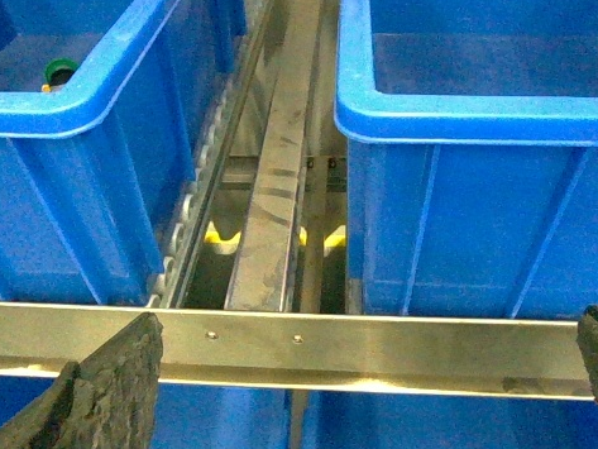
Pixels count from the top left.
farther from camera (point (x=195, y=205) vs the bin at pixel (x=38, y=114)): point (x=195, y=205)
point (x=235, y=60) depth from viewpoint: 0.557m
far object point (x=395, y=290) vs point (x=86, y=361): point (x=395, y=290)
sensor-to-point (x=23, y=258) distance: 0.312m
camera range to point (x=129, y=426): 0.091m
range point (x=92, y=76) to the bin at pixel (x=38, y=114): 0.034m
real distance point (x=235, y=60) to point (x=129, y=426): 0.516m
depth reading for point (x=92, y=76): 0.241m
